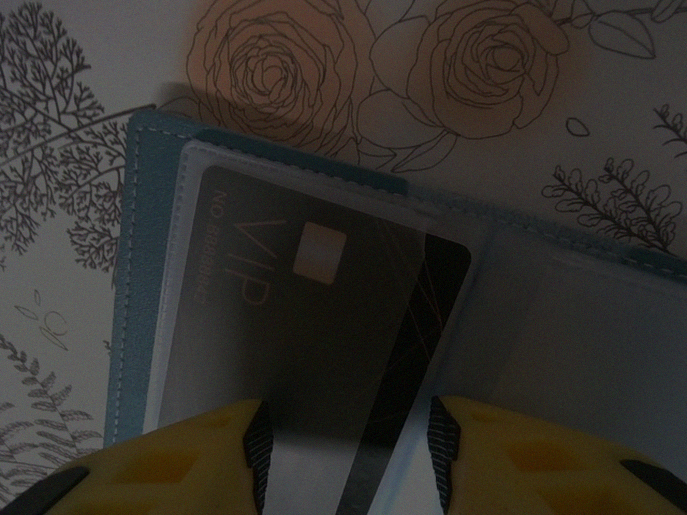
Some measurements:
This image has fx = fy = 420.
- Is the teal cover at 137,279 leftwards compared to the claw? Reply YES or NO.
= YES
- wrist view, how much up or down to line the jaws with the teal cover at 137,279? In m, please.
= up by 0.027
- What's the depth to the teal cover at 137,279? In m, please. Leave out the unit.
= 0.094
